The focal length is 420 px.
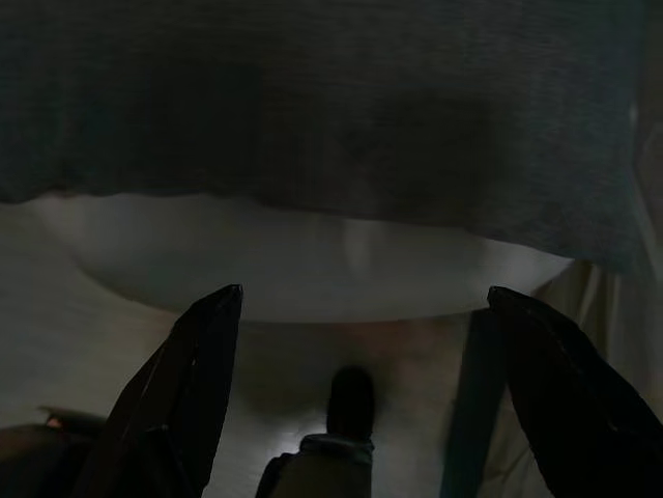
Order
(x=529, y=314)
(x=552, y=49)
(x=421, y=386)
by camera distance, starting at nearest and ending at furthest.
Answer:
(x=529, y=314), (x=552, y=49), (x=421, y=386)

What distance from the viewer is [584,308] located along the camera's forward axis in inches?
12.02

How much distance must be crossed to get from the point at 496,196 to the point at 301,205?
0.274 ft

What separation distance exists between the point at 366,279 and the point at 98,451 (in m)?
0.209

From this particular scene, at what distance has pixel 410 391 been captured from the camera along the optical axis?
0.637 metres

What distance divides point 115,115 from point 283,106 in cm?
7.8

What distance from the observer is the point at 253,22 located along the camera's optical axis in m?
0.166

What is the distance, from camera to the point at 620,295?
0.274m

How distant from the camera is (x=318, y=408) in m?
0.663

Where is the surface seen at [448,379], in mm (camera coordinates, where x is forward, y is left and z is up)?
(625, -173, -202)

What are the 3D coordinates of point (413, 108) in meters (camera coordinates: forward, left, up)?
(0.161, -0.031, 0.052)

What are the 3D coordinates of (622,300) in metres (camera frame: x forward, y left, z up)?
(0.273, -0.190, -0.037)

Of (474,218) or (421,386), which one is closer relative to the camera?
(474,218)

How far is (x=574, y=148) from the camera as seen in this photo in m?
0.159

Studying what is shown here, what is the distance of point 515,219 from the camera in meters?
0.166

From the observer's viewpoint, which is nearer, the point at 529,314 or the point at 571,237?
the point at 529,314

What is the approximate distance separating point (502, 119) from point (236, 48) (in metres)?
0.108

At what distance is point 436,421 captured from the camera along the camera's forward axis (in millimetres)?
635

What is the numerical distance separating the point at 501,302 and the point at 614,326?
23.2 centimetres

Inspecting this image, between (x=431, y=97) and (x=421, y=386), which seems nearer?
(x=431, y=97)

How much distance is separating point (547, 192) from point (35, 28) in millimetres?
218

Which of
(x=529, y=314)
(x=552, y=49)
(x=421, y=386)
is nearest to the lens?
(x=529, y=314)

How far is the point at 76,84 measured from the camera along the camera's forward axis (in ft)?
0.596
